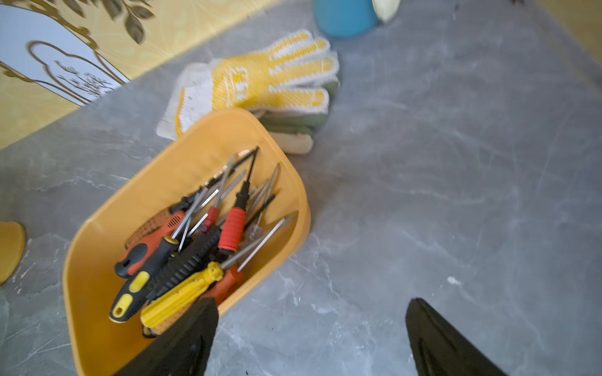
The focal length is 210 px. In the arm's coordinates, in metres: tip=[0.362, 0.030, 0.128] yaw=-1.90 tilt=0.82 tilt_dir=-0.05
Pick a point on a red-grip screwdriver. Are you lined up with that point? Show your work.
Red-grip screwdriver: pixel (231, 229)
Spot straight below the gripper: (340, 283)
Gap right in the picture ~ -0.103 m
Gap up in the picture ~ 0.047 m
Picture right, in the arm's axes = (cos(yaw), sin(yaw)) = (cos(-1.90), sin(-1.90)) = (-0.323, -0.946)
Picture up, in the arm's axes = (-sin(yaw), cos(yaw)) = (0.946, -0.323)
Move = gap right * picture right + gap up * picture up = -0.103 * (-0.323, -0.946) + 0.047 * (0.946, -0.323) = (0.078, 0.082) m
Goal = tip + move = (0.362, 0.030) + (0.078, 0.082) = (0.440, 0.112) m
Distance to move = sqrt(0.078**2 + 0.082**2) = 0.113 m
Lined up (within 0.02 m)? 0.113 >= 0.02, so no
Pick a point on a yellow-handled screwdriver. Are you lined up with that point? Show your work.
Yellow-handled screwdriver: pixel (182, 296)
Spot straight below the gripper: (340, 283)
Gap right in the picture ~ -0.138 m
Gap up in the picture ~ -0.010 m
Picture right, in the arm's axes = (cos(yaw), sin(yaw)) = (cos(-1.90), sin(-1.90)) = (-0.323, -0.946)
Picture up, in the arm's axes = (-sin(yaw), cos(yaw)) = (0.946, -0.323)
Move = gap right * picture right + gap up * picture up = -0.138 * (-0.323, -0.946) + (-0.010) * (0.946, -0.323) = (0.035, 0.134) m
Goal = tip + move = (0.362, 0.030) + (0.035, 0.134) = (0.397, 0.164) m
Distance to move = sqrt(0.035**2 + 0.134**2) = 0.138 m
Lined up (within 0.02 m)? 0.138 >= 0.02, so no
